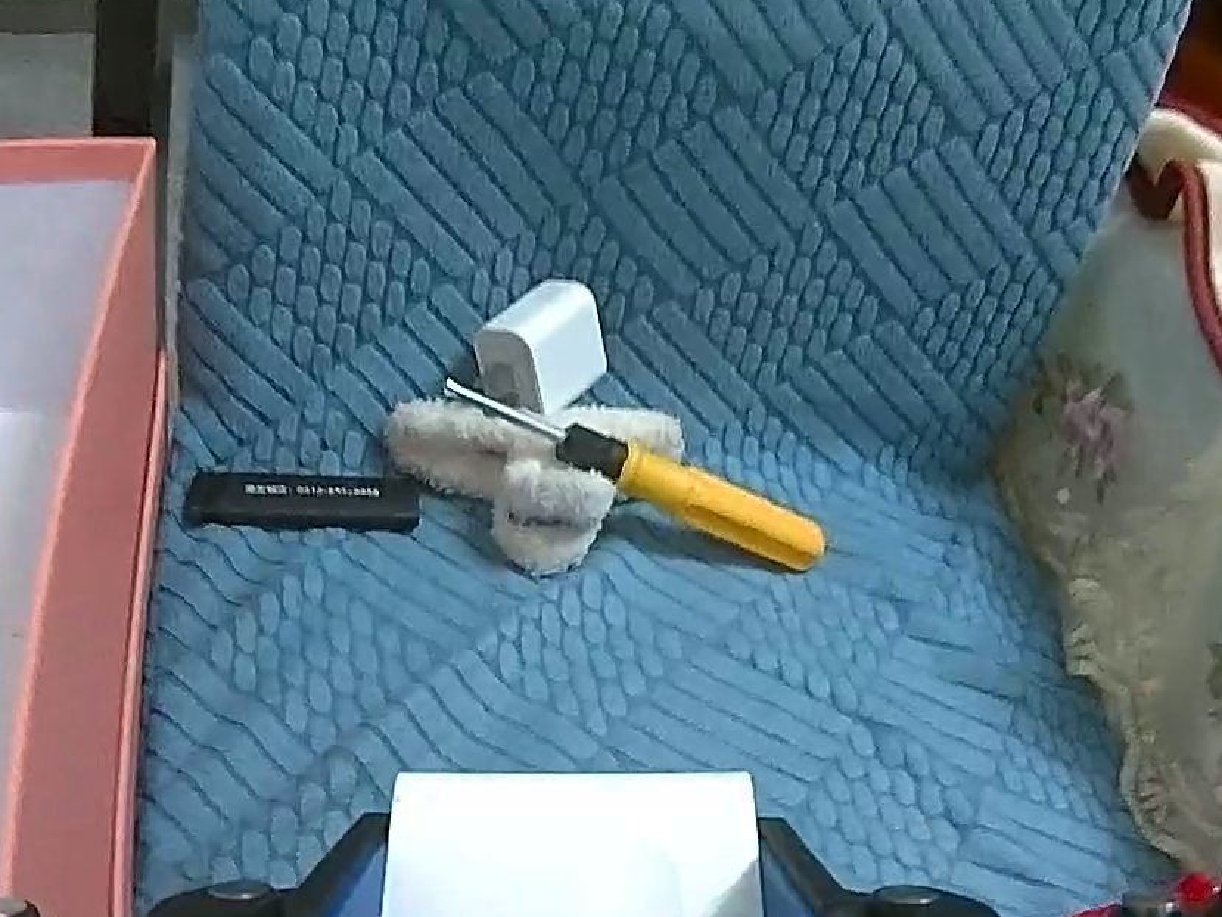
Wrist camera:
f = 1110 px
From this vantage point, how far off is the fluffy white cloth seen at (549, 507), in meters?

Approximately 0.386 m

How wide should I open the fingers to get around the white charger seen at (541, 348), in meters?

Approximately 0.053 m

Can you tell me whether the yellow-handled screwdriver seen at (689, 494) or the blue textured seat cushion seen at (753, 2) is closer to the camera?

The blue textured seat cushion

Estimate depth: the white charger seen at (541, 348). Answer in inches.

Approximately 15.5 in

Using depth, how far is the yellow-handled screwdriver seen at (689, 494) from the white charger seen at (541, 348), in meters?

Approximately 0.076 m

